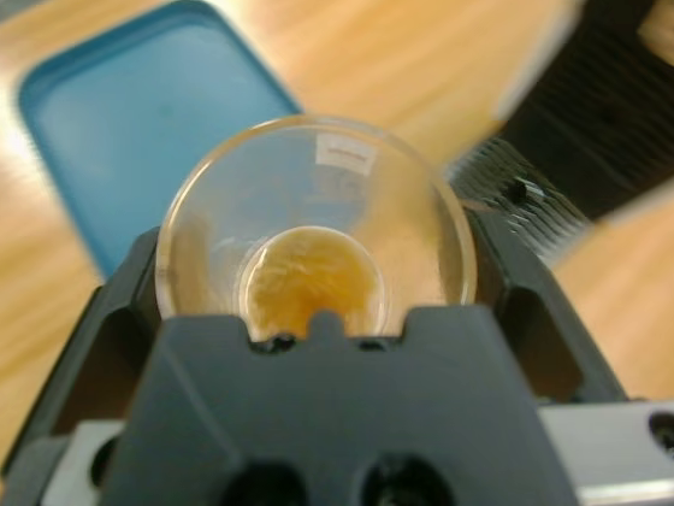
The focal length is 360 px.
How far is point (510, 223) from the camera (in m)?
0.215
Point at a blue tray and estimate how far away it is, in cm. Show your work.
Location: (125, 109)
Edge pixels: (56, 185), (234, 31)
Span in pixels = √((234 − 56)² + (185 − 31)²) = 235 px
Real span ≈ 17.3 cm
Distance = focal length × real span / span in pixels = 360 × 17.3 / 235 = 26.5 cm
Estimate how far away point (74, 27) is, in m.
0.286
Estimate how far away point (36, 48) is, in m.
0.278
